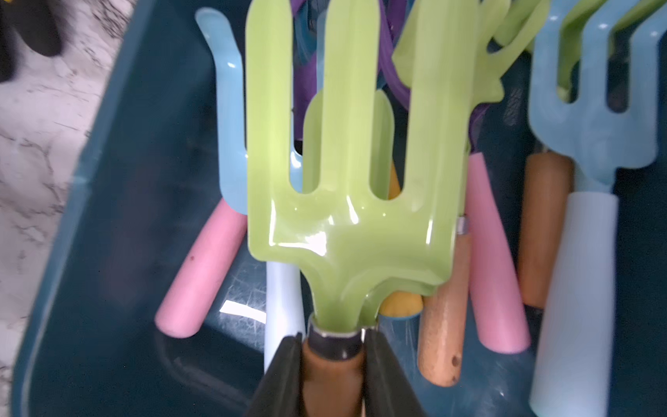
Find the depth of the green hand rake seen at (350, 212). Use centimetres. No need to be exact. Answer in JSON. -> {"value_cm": 8}
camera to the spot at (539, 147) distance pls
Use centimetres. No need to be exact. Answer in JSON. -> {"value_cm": 16}
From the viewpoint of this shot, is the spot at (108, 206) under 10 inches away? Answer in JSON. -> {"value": true}
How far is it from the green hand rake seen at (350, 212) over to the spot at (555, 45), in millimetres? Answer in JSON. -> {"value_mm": 157}
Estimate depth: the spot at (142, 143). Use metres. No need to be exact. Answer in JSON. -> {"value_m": 0.11}
